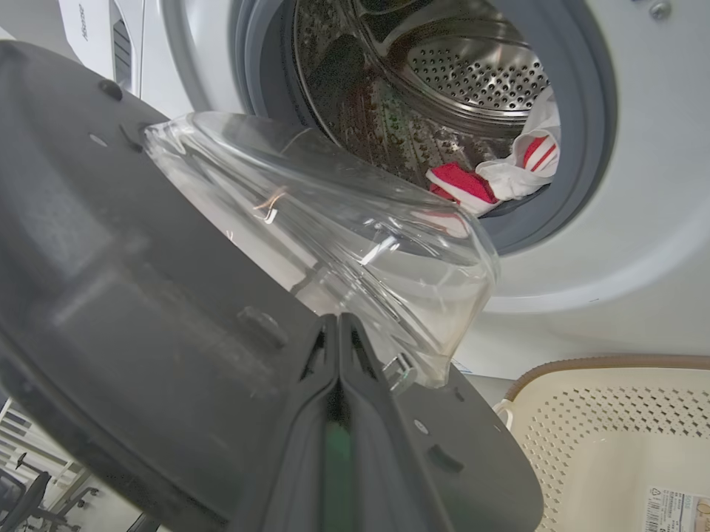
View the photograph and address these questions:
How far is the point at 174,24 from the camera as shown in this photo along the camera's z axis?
333 millimetres

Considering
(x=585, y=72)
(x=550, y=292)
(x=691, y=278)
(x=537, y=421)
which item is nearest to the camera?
(x=585, y=72)

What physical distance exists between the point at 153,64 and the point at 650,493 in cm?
73.5

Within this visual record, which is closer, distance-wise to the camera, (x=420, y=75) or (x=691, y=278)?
(x=691, y=278)

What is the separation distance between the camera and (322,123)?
45.3 centimetres

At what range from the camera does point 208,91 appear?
1.279 feet

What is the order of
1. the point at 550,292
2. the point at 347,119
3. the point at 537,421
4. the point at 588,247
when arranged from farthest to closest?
the point at 347,119
the point at 537,421
the point at 550,292
the point at 588,247

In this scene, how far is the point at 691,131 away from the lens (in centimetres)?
21.7

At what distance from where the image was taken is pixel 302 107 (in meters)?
0.43

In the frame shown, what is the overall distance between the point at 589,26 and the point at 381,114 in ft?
1.44

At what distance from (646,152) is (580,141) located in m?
0.04

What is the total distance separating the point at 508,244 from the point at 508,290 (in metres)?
0.08

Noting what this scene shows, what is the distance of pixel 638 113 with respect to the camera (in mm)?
224

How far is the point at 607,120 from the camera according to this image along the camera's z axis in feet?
0.78

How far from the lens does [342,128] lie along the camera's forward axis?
52.7 centimetres

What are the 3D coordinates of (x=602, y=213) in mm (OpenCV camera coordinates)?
(193, -41, 297)

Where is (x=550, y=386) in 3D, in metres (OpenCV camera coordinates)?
(0.241, 0.150, 0.467)

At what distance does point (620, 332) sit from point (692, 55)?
27.7 cm

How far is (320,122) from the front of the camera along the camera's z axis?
17.82 inches

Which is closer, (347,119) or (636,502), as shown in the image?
(636,502)

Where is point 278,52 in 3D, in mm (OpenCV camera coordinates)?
(-78, -217, 357)

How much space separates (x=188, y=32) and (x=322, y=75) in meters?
0.23
